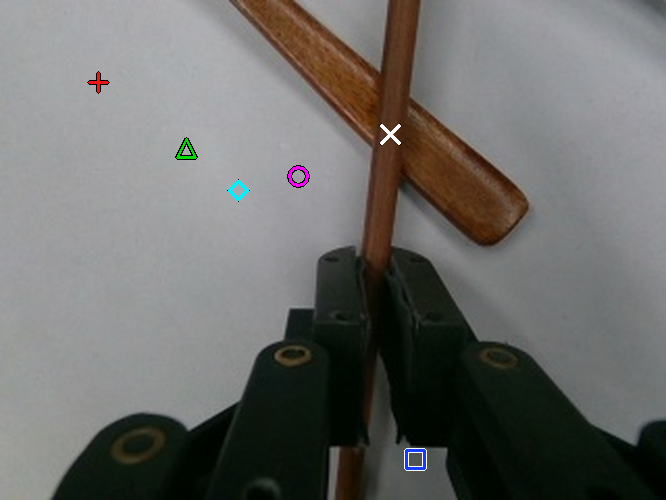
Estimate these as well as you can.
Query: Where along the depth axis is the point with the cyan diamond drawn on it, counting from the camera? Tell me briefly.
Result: Maybe 110 mm.
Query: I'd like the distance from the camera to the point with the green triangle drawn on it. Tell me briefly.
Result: I'd say 111 mm.
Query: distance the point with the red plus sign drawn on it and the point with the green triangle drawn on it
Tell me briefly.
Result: Looks like 28 mm.
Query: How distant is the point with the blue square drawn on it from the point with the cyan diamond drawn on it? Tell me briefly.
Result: I'd say 78 mm.
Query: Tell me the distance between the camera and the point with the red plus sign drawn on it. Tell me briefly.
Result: Its depth is about 111 mm.
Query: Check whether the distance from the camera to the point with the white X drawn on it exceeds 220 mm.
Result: no
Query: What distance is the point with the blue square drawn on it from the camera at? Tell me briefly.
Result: 109 mm from the camera.
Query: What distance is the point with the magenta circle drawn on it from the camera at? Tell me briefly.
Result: The depth is 110 mm.
